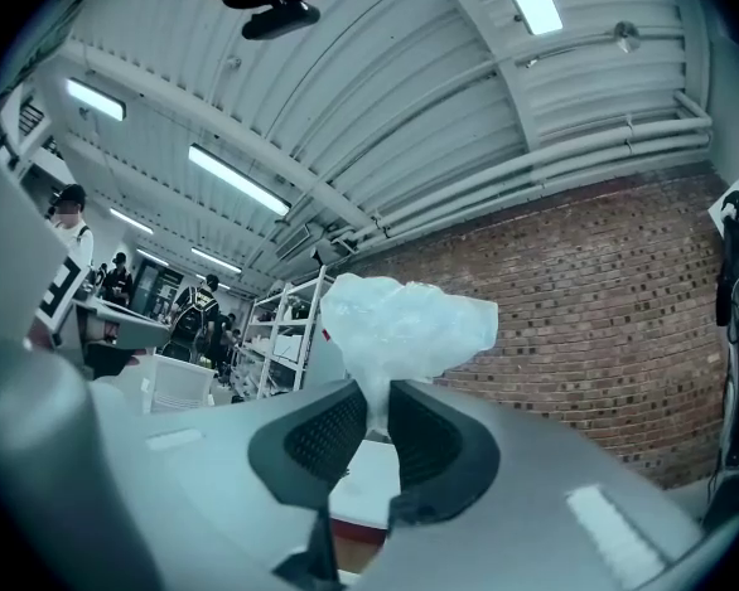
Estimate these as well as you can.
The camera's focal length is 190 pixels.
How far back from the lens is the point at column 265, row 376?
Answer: about 205.1 cm
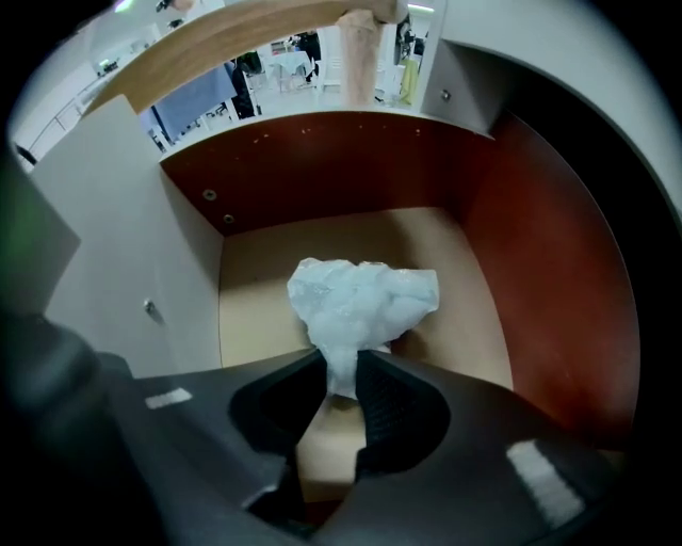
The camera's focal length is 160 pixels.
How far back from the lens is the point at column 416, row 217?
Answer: about 15.4 cm
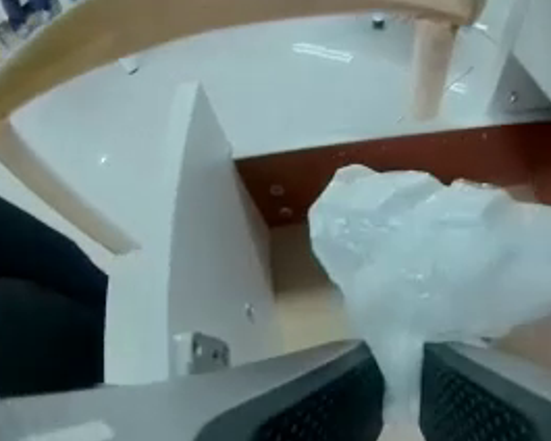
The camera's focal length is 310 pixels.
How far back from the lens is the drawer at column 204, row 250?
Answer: about 16.4 cm
